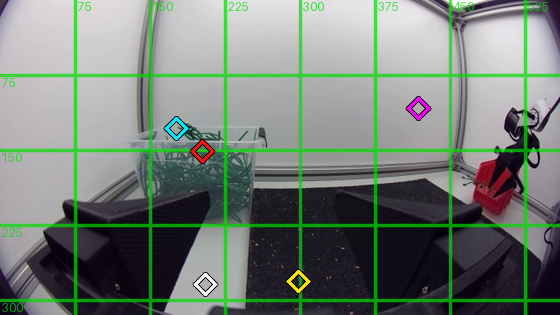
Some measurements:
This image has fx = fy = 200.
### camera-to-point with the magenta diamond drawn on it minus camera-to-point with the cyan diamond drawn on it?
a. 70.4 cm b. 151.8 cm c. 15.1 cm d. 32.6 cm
c

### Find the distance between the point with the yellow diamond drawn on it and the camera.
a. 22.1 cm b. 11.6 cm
a

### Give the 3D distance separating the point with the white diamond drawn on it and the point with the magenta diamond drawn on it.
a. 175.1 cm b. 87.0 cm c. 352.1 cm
b

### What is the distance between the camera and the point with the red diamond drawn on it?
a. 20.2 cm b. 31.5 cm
b

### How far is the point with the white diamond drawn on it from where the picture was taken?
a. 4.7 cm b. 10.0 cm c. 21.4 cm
c

